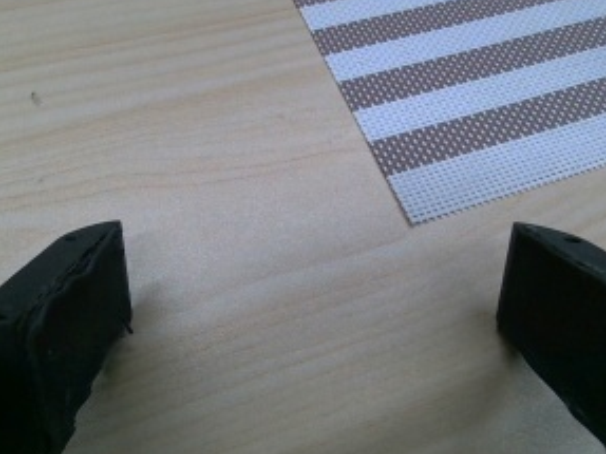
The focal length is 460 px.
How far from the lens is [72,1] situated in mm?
146

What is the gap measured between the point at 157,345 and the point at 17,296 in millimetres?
38

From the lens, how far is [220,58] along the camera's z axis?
13.6 centimetres

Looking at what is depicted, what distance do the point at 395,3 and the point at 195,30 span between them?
6.6cm

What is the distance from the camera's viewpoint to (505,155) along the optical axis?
4.89 inches

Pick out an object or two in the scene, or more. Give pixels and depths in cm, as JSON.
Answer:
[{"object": "placemat", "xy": [514, 89], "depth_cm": 13.5}]

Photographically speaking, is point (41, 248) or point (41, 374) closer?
point (41, 374)

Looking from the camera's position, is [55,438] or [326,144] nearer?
[55,438]

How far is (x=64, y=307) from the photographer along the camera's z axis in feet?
0.22

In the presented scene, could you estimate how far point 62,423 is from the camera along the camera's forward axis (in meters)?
0.07

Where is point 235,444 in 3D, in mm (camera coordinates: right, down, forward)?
(-13, 43, 89)

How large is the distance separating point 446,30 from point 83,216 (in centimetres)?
12.1

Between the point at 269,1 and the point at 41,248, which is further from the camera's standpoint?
the point at 269,1

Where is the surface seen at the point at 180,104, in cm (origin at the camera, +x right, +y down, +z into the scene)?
(-3.5, -3.5, 12.7)

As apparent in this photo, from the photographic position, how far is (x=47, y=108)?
0.12m

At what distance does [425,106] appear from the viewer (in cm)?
13.1

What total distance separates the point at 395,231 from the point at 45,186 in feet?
0.29

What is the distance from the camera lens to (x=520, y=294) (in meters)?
0.09
